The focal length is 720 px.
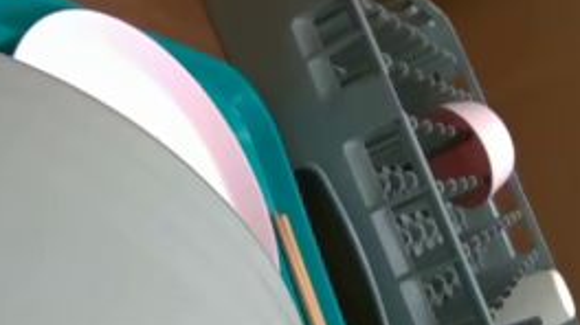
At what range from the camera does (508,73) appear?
3.586 ft

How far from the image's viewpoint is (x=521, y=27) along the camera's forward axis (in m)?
1.086

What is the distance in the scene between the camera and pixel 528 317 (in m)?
0.734

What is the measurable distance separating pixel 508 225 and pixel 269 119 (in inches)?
17.23

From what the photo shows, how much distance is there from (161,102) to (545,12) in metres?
0.836

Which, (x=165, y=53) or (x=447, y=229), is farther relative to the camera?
(x=447, y=229)

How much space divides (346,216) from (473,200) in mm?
277

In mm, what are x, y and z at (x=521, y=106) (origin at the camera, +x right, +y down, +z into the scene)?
(351, -83, 1083)

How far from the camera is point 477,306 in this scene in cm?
47.2

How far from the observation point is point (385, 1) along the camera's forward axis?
2.384ft

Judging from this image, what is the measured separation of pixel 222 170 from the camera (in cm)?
41.6

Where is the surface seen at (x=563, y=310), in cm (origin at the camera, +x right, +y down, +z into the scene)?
(28.5, 15.5, 72.2)

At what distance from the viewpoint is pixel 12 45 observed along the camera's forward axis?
0.315 meters

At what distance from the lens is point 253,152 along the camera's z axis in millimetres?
493

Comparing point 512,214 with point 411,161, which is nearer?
point 411,161

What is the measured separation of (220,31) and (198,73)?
9.6 cm

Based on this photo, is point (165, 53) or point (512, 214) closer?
point (165, 53)

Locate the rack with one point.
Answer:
[427, 264]
